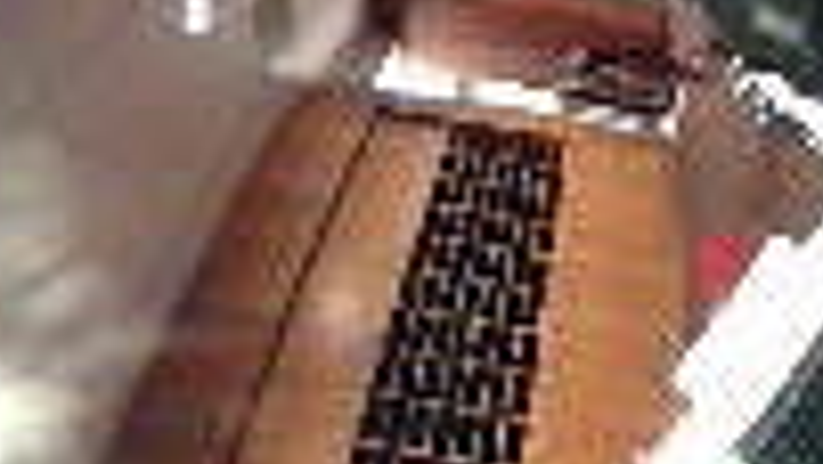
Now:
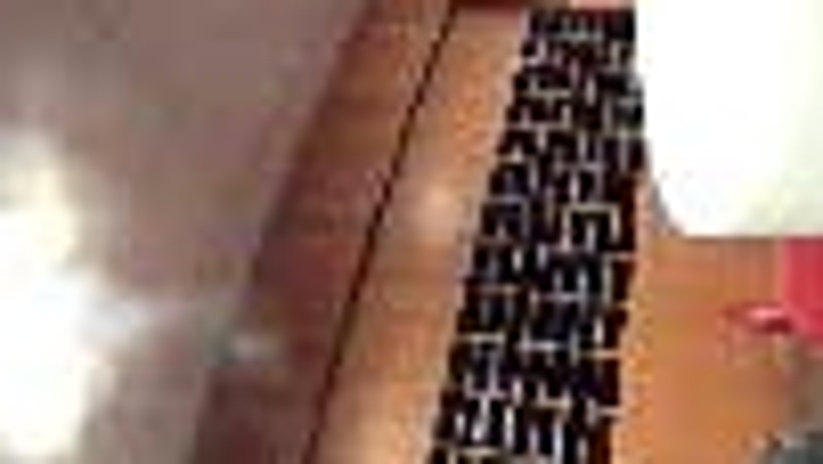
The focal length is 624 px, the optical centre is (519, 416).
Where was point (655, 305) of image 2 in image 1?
[557, 423]
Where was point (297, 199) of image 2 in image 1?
[206, 292]
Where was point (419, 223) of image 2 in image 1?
[327, 327]
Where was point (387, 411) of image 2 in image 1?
out of view
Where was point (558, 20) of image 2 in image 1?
[477, 138]
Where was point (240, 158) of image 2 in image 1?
[154, 243]
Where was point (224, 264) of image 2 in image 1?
[128, 352]
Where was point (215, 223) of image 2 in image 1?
[122, 307]
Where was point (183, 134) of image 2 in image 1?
[102, 212]
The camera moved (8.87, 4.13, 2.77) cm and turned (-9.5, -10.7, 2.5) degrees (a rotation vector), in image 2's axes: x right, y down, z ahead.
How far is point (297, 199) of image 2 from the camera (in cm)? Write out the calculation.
Same point in image 1: (206, 292)
Lens distortion: too large to triangulate
Depth: about 330.0 cm
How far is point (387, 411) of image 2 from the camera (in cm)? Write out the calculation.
Same point in image 1: out of view, so can't triangulate
Depth: about 299.6 cm
